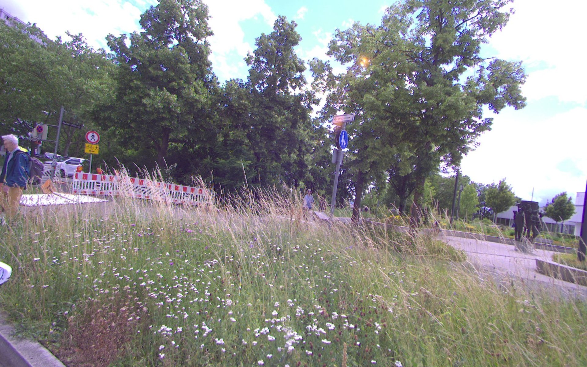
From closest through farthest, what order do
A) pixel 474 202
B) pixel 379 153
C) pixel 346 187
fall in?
pixel 379 153, pixel 474 202, pixel 346 187

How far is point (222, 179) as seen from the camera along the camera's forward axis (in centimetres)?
1689

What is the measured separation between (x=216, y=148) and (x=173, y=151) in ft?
12.0

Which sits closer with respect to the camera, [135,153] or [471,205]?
[135,153]

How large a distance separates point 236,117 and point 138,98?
17.0 feet

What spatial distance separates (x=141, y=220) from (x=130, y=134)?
16.4m

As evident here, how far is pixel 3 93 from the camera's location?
3291 centimetres

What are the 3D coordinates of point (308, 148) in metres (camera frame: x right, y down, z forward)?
(0.85, -2.62, 19.05)

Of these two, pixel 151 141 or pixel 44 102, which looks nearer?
pixel 151 141

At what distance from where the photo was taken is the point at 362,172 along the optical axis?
14448 mm

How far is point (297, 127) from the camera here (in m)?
19.5

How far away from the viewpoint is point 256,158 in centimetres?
1940

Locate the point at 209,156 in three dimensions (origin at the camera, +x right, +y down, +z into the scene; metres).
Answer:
(-5.02, -2.00, 17.79)

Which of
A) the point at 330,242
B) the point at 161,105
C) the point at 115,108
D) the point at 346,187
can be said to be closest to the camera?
the point at 330,242

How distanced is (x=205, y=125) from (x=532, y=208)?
2181 cm

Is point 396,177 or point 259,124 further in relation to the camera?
point 396,177

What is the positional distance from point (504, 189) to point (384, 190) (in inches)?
838

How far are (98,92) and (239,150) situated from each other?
31.5 ft

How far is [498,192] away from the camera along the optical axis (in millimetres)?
31288

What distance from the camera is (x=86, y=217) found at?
4916 mm

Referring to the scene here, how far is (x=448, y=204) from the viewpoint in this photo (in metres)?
70.6

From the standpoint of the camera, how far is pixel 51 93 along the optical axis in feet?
93.2

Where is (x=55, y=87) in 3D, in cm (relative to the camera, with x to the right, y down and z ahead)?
(-2353, -980, 2964)
